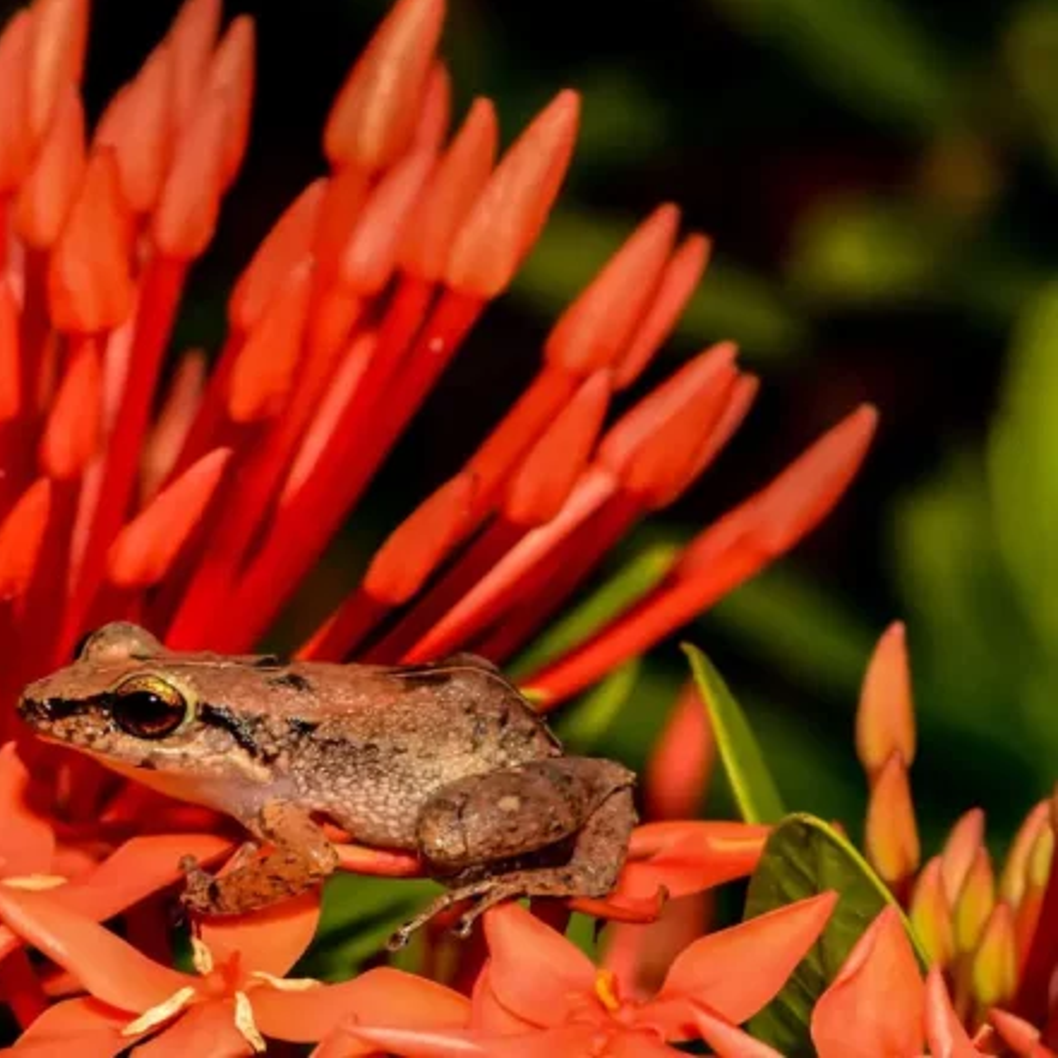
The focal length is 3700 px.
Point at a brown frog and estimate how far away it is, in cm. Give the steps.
Position in the image: (346, 768)
Endpoints: (20, 696), (629, 831)
Apparent size = √((629 - 20)² + (831 - 696)²) = 624 px
Physical size ≈ 2.4 cm
Distance from the camera = focal length · physical size / apparent size = 3700 · 2.4 / 624 = 14.2 cm
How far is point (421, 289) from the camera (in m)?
0.15
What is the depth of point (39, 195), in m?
0.15
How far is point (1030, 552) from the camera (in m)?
0.20
